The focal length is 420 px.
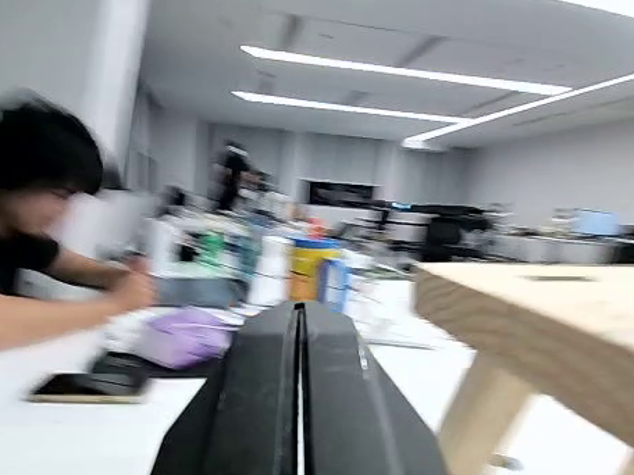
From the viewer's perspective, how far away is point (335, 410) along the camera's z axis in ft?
0.20

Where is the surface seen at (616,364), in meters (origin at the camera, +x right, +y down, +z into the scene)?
(0.082, 0.035, 0.118)

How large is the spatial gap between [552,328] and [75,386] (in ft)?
1.81

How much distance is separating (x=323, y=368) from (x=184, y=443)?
0.95 inches

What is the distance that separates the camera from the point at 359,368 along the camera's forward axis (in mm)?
68

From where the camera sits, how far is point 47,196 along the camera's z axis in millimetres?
775

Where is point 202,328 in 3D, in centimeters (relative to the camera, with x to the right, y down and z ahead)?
(-18.1, 14.4, 64.3)

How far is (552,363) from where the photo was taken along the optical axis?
13.2 cm

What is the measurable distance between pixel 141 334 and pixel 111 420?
190 mm

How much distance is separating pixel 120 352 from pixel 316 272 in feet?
1.09

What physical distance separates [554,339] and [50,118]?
0.89 metres

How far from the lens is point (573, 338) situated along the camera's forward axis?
128mm

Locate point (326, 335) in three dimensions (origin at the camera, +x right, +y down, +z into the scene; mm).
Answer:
(2, 19, 78)

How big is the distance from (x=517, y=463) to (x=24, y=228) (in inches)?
34.99

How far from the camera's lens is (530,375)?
0.458 feet

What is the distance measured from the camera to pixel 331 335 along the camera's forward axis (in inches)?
3.07

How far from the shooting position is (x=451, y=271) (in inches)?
7.86

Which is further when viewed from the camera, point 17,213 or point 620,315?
point 17,213

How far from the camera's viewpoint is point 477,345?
0.535 ft
